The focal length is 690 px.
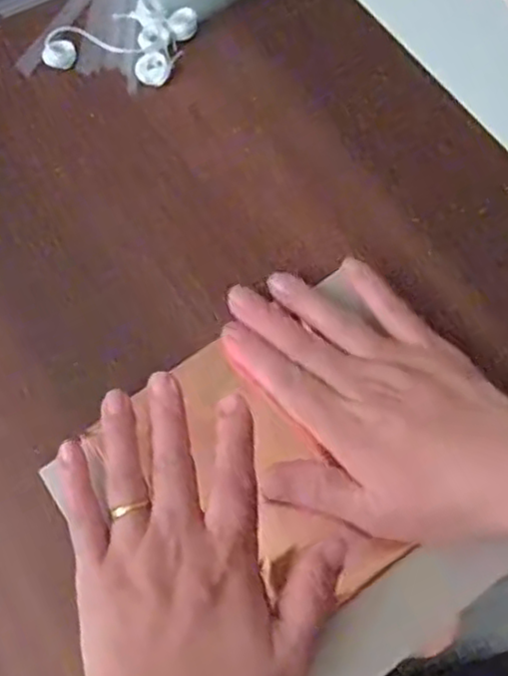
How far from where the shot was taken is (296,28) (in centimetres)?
44.1

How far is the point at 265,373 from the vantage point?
1.134 feet

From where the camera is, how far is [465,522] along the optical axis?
30.4 cm

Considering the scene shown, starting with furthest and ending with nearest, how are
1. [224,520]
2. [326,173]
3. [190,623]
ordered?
[326,173] > [224,520] > [190,623]

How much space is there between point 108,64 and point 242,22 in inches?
3.59

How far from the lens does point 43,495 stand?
336 millimetres

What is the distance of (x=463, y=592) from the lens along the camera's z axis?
327 millimetres

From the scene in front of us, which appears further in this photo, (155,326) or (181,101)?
(181,101)

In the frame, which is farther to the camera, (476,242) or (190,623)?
(476,242)

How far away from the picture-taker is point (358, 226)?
39.1cm

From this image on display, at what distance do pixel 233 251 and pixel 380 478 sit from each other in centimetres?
15.0

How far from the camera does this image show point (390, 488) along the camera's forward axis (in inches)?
12.13

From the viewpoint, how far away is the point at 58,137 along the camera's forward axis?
0.408 metres

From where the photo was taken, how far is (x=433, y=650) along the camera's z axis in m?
0.322

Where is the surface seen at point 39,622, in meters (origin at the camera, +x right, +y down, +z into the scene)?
(-0.097, 0.128, 0.310)

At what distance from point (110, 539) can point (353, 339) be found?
149mm

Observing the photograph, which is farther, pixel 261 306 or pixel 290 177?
pixel 290 177

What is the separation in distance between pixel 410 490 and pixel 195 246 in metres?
0.175

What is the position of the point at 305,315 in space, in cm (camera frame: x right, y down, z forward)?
(2.6, -1.2, 35.8)

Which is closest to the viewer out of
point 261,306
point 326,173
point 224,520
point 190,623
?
point 190,623

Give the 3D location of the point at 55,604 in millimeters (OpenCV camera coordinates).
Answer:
(-90, 121, 312)

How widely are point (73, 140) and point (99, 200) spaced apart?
44 mm

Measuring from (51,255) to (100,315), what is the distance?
47 mm
